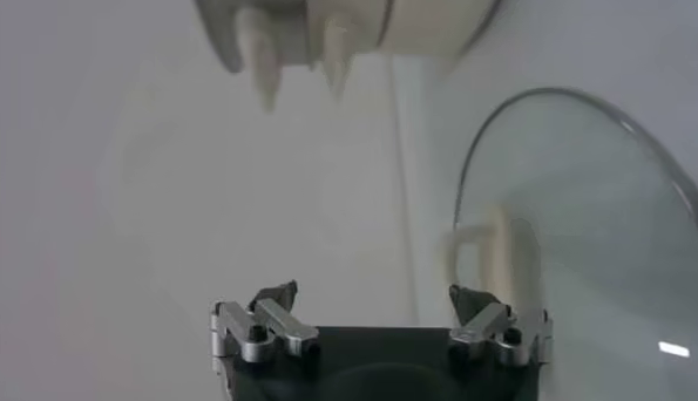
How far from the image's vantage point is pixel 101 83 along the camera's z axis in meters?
0.615

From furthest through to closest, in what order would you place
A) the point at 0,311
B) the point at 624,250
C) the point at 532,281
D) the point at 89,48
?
the point at 89,48 → the point at 0,311 → the point at 532,281 → the point at 624,250

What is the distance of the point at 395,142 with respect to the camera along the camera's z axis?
2.137 ft

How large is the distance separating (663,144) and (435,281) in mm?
361

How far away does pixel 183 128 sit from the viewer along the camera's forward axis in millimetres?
620

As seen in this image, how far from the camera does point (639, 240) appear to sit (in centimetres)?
19.2

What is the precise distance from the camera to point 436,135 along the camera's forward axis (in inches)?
18.10

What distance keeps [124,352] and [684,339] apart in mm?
649

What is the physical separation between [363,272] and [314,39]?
0.414m

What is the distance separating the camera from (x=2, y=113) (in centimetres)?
59.8

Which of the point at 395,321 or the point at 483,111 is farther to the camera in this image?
the point at 395,321

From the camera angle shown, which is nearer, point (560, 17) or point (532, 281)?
point (560, 17)

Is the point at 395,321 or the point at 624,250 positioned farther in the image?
the point at 395,321

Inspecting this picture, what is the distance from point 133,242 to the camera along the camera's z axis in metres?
0.593

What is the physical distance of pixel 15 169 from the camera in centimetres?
58.9

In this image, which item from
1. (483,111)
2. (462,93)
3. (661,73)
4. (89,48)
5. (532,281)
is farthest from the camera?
(89,48)

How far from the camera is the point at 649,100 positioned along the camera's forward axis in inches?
7.07

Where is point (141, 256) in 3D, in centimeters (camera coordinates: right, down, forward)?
(-31.5, 8.4, 59.2)

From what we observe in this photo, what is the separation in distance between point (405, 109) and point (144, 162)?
1.352ft

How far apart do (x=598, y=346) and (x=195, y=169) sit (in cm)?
56.9

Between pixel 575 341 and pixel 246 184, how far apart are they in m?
0.499

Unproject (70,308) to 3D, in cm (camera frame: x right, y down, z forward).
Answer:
(-40.8, 15.9, 57.4)

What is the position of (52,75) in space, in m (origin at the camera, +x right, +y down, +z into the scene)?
(-0.466, -0.196, 0.610)
